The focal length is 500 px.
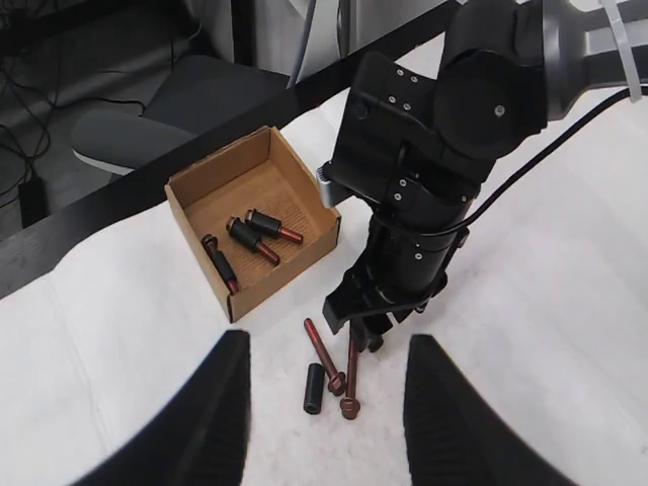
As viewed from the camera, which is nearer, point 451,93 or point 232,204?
point 451,93

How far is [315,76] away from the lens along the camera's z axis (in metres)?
0.74

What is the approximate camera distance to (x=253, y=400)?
0.44 meters

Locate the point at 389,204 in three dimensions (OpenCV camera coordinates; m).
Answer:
(0.041, -0.011, 0.321)

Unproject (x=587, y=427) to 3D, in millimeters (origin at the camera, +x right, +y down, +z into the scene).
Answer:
(224, 176, 430)

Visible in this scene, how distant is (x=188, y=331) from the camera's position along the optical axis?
47.9 centimetres

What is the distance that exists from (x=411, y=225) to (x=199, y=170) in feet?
1.02

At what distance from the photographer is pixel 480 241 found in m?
0.56

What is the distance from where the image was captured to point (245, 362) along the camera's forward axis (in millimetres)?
104

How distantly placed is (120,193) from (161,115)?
1.851 feet

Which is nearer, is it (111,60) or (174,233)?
(174,233)

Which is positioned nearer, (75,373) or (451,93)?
(451,93)

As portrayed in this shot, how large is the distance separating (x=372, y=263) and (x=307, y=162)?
0.887ft

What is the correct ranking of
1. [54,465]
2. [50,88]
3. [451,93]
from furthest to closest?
[50,88], [54,465], [451,93]

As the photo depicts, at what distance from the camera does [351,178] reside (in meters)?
0.32

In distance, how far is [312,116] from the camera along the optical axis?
0.68 metres

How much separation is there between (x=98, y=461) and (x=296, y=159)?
13.39 inches

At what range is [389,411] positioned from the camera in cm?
43.6

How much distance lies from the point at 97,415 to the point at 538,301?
0.42 meters

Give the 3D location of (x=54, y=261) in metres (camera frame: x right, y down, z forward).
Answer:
(-0.283, 0.042, 0.528)

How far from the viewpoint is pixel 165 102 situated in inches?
44.75

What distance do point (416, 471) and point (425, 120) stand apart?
21.7 centimetres

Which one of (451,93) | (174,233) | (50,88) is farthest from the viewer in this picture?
(50,88)
